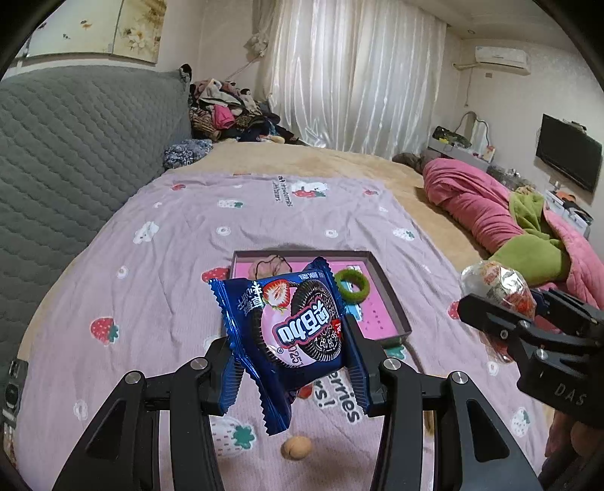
Distance (the blanket at 151,286, the spot at 454,325) (millimetres): 623
camera depth of the blanket at 151,286 (millimetres): 394
estimated depth of the blue Oreo cookie packet at 291,332 (millimetres): 91
camera-to-shallow pink-lined box at 392,301 distance (millimetres): 426
the spot at 454,325 depth estimate (millimetres): 393
the spot at 337,130 vs the spot at 470,330 farther: spot at 337,130
direct distance the blue Oreo cookie packet at 291,332–the shallow pink-lined box at 392,301 (millimetres): 387
point-to-point distance the spot at 366,150–the spot at 234,299 (millimetres): 2931
